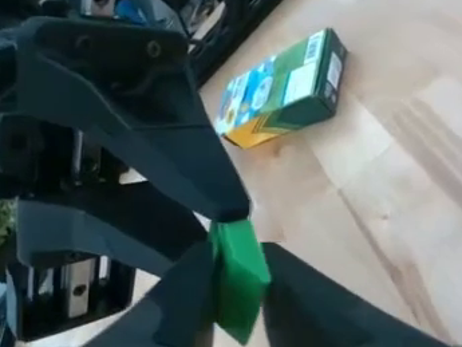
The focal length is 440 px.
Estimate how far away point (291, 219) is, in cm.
30.2
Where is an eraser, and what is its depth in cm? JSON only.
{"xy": [239, 288], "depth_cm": 9.3}
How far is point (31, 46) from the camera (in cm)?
12.4
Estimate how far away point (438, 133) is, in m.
0.245
